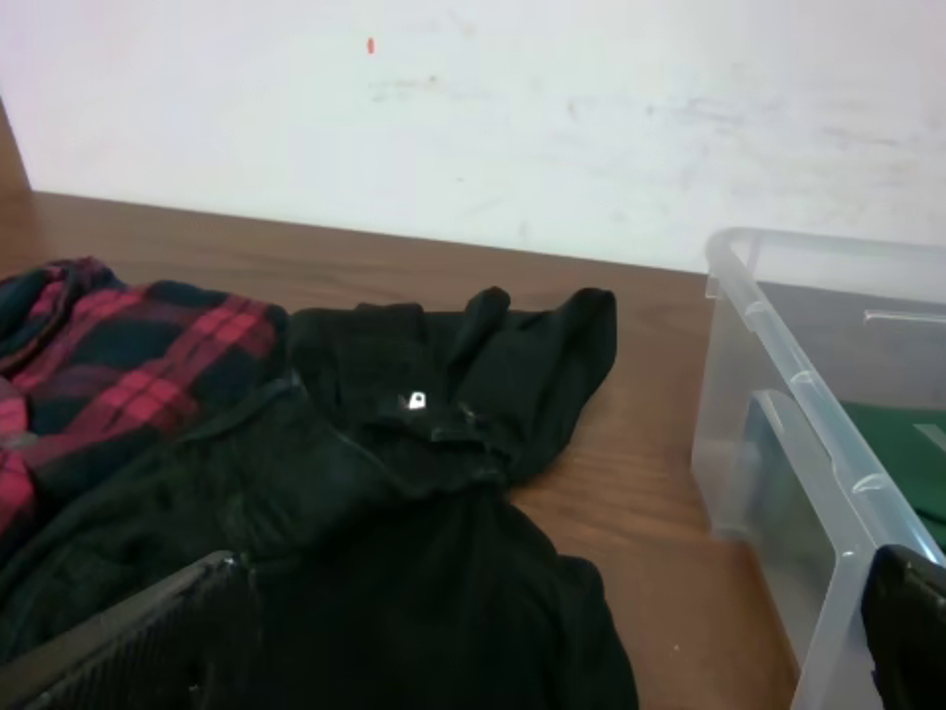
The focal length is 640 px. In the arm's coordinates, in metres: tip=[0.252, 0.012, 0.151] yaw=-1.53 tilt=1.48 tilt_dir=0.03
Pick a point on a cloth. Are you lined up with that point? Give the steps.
Cloth: at (430, 610)
Where the gripper would land if lowered vertically: below the picture
Offset right in the picture ≈ -0.026 m
Offset up in the picture ≈ 0.077 m
Picture right, in the arm's axes = (cos(yaw), sin(yaw)) = (cos(-1.53), sin(-1.53)) = (0.041, -0.999)
Picture up, in the arm's axes = (-sin(yaw), cos(yaw)) = (0.999, 0.041)
Move = offset right × picture right + offset up × picture up = -0.026 × (0.041, -0.999) + 0.077 × (0.999, 0.041) = (0.076, 0.029) m
Goal = tip + move = (0.252, 0.012) + (0.076, 0.029) = (0.328, 0.041) m
Distance to move = √(0.076² + 0.029²) = 0.081 m
Lined up (within 0.02 m)? 0.081 ≥ 0.02, so no
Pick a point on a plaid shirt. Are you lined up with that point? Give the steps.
Plaid shirt: at (71, 363)
Where the gripper would land if lowered vertically: below the picture
Offset right in the picture ≈ -0.231 m
Offset up in the picture ≈ 0.209 m
Picture right, in the arm's axes = (cos(yaw), sin(yaw)) = (cos(-1.53), sin(-1.53)) = (0.041, -0.999)
Picture up, in the arm's axes = (-sin(yaw), cos(yaw)) = (0.999, 0.041)
Move = offset right × picture right + offset up × picture up = -0.231 × (0.041, -0.999) + 0.209 × (0.999, 0.041) = (0.199, 0.239) m
Goal = tip + move = (0.252, 0.012) + (0.199, 0.239) = (0.451, 0.251) m
Distance to move = √(0.199² + 0.239²) = 0.311 m
Lined up (within 0.02 m)? 0.311 ≥ 0.02, so no
